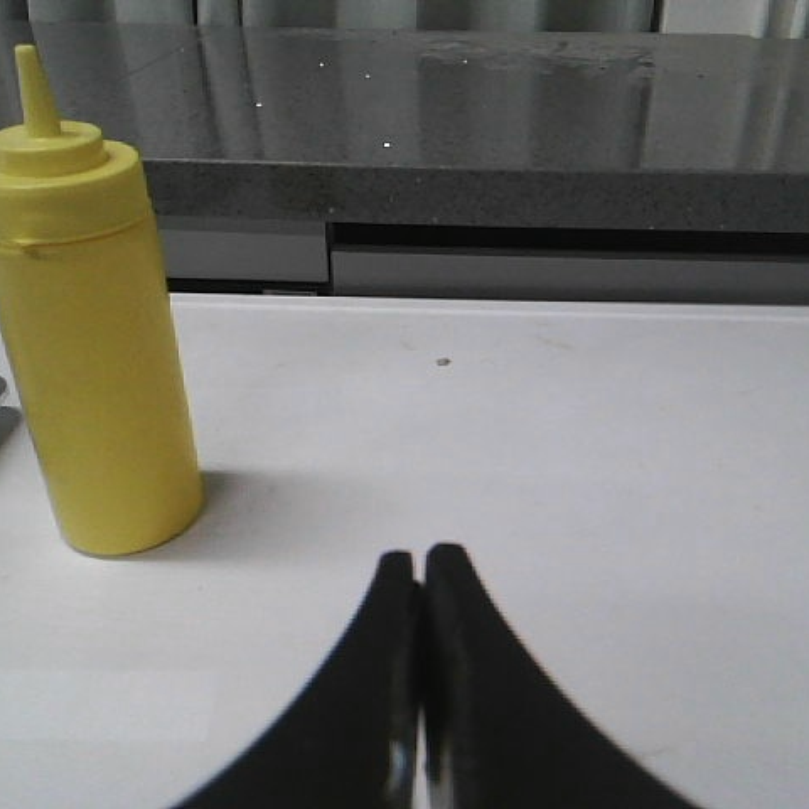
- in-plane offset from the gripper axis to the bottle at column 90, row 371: left 5.0 inches, then down 1.3 inches
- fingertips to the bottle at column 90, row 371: 9.0 inches
